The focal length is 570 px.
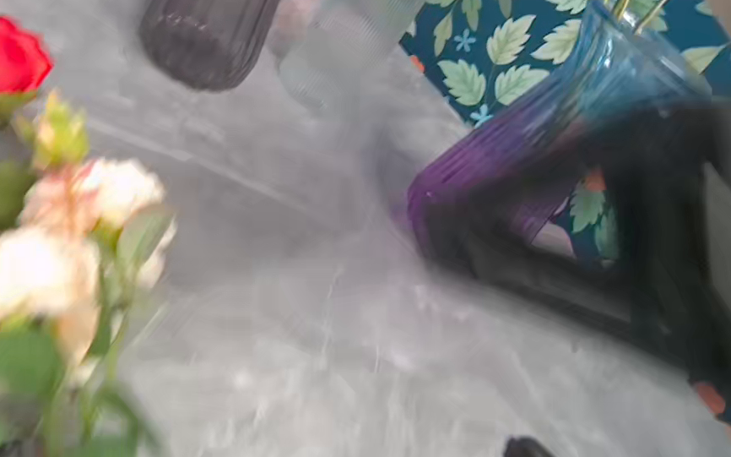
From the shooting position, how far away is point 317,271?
40.8cm

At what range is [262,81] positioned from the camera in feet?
1.676

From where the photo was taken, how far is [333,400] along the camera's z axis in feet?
1.159

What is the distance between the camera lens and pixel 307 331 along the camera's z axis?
1.216ft

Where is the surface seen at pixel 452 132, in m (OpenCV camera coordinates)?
(0.097, -0.111, 0.697)

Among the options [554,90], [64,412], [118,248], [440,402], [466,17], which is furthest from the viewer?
[466,17]

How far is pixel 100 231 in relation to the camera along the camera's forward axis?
24.7cm

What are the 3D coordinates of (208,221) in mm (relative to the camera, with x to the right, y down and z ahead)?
(-108, -5, 370)

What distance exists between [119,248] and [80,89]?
0.167 m

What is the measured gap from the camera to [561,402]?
1.640 ft

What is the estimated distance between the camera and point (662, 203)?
0.508 ft

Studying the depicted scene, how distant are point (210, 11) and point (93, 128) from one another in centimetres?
12.3

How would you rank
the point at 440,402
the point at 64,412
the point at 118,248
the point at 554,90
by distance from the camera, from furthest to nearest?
the point at 554,90
the point at 440,402
the point at 118,248
the point at 64,412

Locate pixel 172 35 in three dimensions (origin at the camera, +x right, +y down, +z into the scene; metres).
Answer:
(-0.152, -0.141, 0.410)

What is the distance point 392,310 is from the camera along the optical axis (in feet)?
1.426

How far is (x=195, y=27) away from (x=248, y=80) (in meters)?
0.095

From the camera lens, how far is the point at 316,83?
0.532 m

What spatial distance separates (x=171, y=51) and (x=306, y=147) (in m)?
0.140

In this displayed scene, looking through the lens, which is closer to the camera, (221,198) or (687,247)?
(687,247)

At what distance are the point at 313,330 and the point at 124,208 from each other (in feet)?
0.515

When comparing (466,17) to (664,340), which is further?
(466,17)

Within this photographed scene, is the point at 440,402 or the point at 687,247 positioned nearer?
the point at 687,247

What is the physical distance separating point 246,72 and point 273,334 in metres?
0.216
